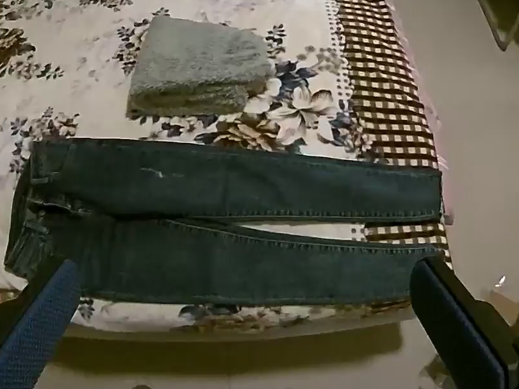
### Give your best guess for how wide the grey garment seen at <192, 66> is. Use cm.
That'd be about 27.9 cm.

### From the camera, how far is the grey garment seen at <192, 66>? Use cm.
It's about 79.6 cm away.

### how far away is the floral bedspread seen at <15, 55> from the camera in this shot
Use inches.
Looks like 37.5 in.

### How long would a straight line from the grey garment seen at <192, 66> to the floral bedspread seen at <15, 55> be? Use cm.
approx 57.3 cm

